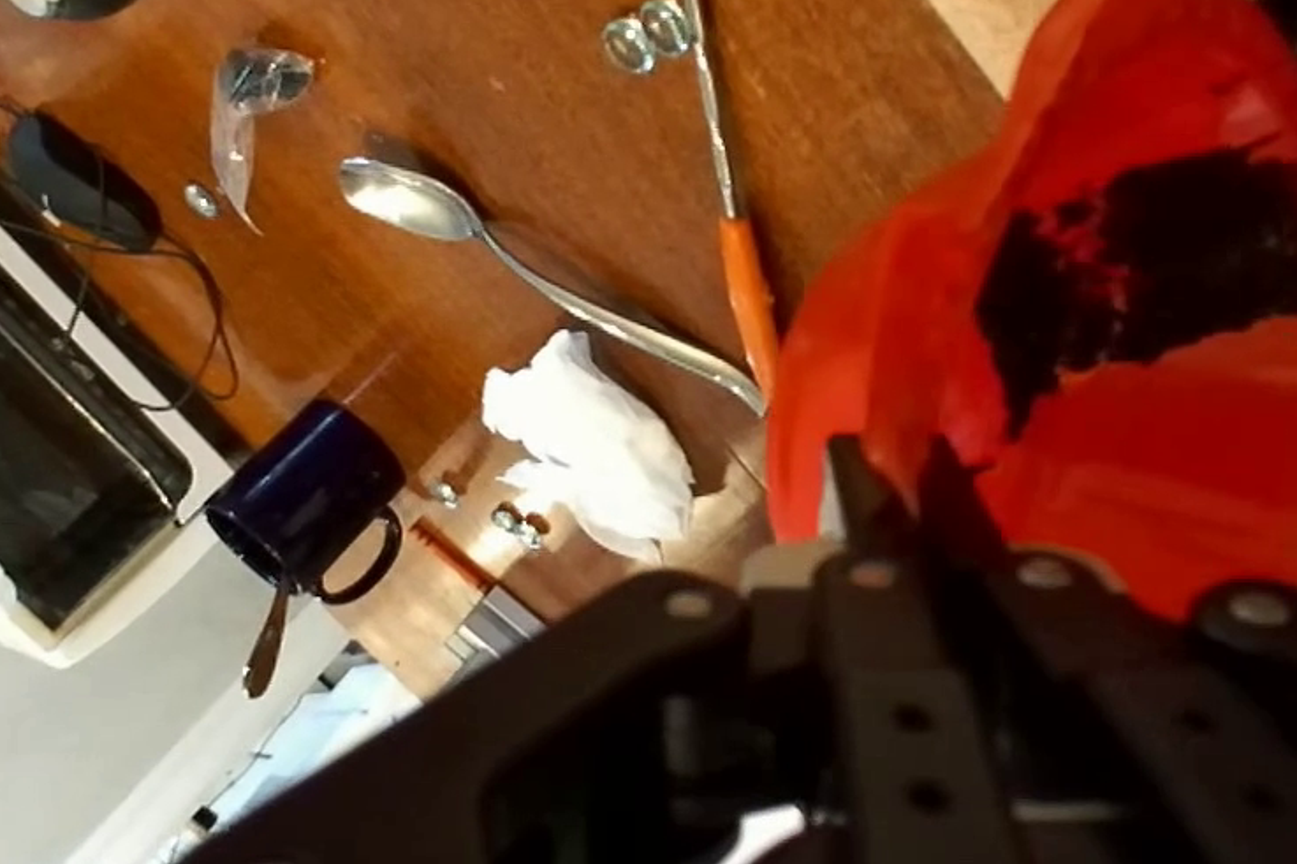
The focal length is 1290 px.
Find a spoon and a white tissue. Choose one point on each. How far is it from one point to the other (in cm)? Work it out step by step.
Spoon: pixel (412, 201), depth: about 54.7 cm
White tissue: pixel (608, 465), depth: about 59.5 cm
Difference across the image: about 14.1 cm
Depth difference = 59.5 - 54.7 = 4.8 cm
Distance = sqrt(difference across the image^2 + depth difference^2) = sqrt(14.1^2 + 4.8^2) = 14.9 cm
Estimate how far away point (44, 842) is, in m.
1.761
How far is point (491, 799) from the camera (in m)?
0.094
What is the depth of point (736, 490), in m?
0.576
